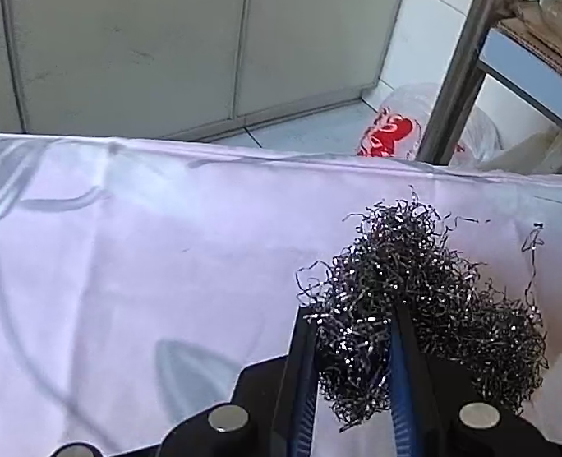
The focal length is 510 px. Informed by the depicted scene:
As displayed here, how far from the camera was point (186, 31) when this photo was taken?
2.559ft

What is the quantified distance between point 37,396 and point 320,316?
12.2 cm

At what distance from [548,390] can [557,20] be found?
0.375 metres

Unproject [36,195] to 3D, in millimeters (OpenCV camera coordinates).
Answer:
(-118, -14, 224)

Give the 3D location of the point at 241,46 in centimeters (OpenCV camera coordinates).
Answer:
(-7.6, -32.2, 86.6)

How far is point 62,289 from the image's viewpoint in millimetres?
201

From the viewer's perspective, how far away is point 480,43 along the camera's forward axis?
0.418 meters

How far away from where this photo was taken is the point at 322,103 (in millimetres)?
1099

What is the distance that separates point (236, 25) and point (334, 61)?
0.894 ft

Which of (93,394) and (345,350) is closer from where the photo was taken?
(345,350)

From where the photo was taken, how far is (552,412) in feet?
0.481

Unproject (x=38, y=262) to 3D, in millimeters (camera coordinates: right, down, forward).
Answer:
(-108, 16, 207)

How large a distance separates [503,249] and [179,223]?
0.160 meters

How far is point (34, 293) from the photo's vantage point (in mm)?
197

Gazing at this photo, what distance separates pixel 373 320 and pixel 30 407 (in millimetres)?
134

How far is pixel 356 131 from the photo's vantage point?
1096 mm

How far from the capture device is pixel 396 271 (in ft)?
0.427

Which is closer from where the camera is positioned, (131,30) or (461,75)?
(461,75)

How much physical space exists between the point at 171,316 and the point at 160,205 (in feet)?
0.184

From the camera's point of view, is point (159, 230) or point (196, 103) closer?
point (159, 230)

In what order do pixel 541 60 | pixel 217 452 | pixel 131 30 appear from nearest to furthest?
pixel 217 452, pixel 541 60, pixel 131 30

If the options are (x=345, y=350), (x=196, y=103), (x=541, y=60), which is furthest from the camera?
(x=196, y=103)

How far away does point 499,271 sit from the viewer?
0.232m
